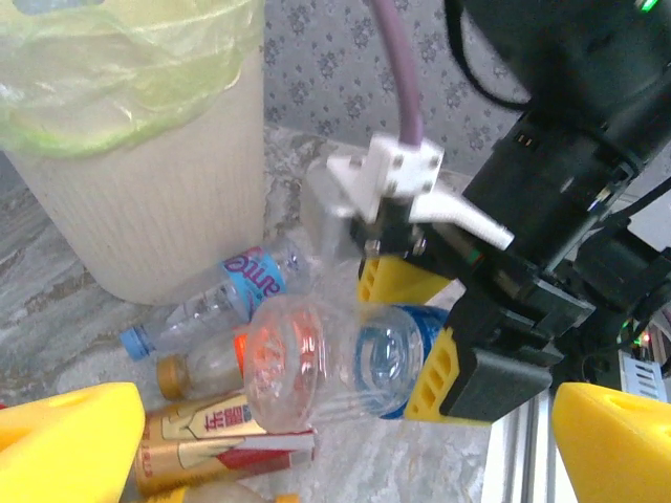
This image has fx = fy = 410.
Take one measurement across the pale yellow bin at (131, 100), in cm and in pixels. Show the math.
Actual size ~ 21.2 cm
Opposite edges: (6, 151), (262, 151)
Size in pixels = 262 - 6 = 256 px
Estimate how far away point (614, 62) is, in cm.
12.6
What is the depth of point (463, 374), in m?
0.168
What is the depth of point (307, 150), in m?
0.708
